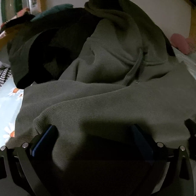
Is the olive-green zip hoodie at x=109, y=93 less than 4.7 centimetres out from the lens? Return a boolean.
false
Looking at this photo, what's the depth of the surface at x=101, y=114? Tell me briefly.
The surface at x=101, y=114 is at a depth of 10.5 centimetres.
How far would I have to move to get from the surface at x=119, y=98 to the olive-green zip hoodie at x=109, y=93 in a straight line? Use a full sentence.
Between the surface at x=119, y=98 and the olive-green zip hoodie at x=109, y=93, the distance is 1.3 centimetres.
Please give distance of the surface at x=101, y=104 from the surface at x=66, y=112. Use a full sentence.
The distance from the surface at x=101, y=104 to the surface at x=66, y=112 is 4.3 centimetres.
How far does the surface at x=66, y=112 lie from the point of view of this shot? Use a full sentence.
The camera is separated from the surface at x=66, y=112 by 10.2 centimetres.
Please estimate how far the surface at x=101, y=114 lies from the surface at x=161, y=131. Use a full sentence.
Going straight from the surface at x=101, y=114 to the surface at x=161, y=131 covers 8.7 centimetres.
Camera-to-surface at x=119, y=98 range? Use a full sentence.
From where the picture was taken, the surface at x=119, y=98 is about 11.5 centimetres away.
